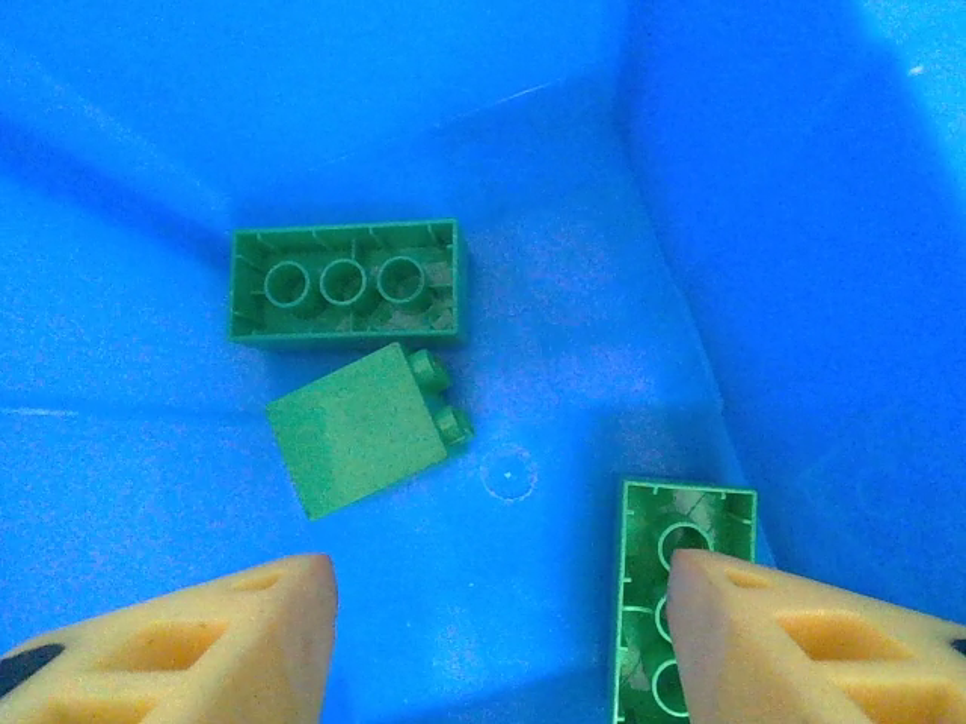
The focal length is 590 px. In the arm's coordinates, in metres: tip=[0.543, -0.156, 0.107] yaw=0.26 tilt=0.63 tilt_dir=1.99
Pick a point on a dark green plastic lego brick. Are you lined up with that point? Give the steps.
Dark green plastic lego brick: at (359, 285)
Going straight down, the gripper lands at: (530, 535)
Offset right in the image ≈ -0.046 m
Offset up in the image ≈ 0.068 m
Image right, in the arm's axes = (cos(yaw), sin(yaw)) = (cos(0.26), sin(0.26)) = (0.966, 0.257)
Image up, in the arm's axes = (-sin(yaw), cos(yaw)) = (-0.257, 0.966)
Move = offset right × image right + offset up × image up = -0.046 × (0.966, 0.257) + 0.068 × (-0.257, 0.966) = (-0.062, 0.054) m
New position = tip + move = (0.543, -0.156) + (-0.062, 0.054) = (0.481, -0.102) m
Distance to move = √((-0.062)² + 0.054²) = 0.082 m
Lined up (within 0.02 m)? 0.082 ≥ 0.02, so no
